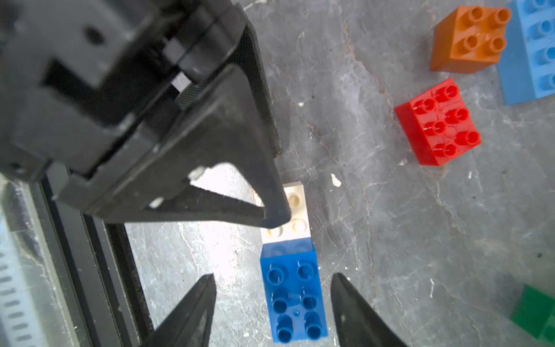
For the TCP to reach the red two-by-three lego brick near [436, 121], what translation is needed in the TCP frame (inches)?
4.3 inches to the right; 2.3 inches up; 2.8 inches forward.
How far is it, along the gripper's heading, from the fingertips to the orange brick near [469, 38] (inches)?
~3.5 inches.
Which direction and how far sideways to align the fingertips with the big blue brick near [288, 258] (inches)?
0.3 inches to the right.
Along the tool's pointing axis, how far past the tip is the big blue brick near [288, 258] (inches)?
~0.5 inches.
how far left right up down to get on the orange brick near [469, 38]
(in inches)
5.0 inches to the right; 4.1 inches up.
